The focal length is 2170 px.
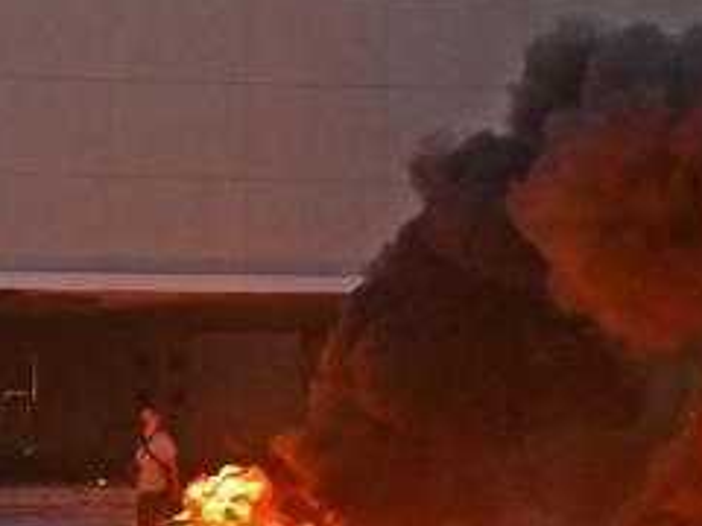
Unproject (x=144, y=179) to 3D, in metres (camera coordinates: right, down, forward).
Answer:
(-3.00, -1.21, 31.46)

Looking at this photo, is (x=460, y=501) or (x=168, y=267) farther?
(x=168, y=267)

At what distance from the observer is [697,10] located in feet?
95.4

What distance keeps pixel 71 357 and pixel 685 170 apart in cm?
3405

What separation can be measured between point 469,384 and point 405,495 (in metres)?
1.24

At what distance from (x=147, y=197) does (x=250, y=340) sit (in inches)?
292

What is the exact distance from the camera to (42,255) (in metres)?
31.2

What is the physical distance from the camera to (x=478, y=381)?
11.3 metres

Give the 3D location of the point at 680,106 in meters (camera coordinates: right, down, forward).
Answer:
(0.90, -0.43, 6.00)

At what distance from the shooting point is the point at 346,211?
1268 inches

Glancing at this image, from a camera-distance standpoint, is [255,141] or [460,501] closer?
[460,501]

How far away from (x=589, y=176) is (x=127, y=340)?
3326 centimetres

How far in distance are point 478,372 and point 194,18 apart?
20.9m

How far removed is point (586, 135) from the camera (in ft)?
20.1

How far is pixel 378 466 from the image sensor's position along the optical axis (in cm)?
1211

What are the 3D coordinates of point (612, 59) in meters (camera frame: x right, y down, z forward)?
(0.78, -0.61, 6.57)

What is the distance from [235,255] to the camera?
1258 inches

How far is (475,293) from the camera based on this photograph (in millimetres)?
11137

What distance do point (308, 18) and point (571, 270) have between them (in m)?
25.9

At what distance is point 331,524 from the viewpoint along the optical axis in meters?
12.5
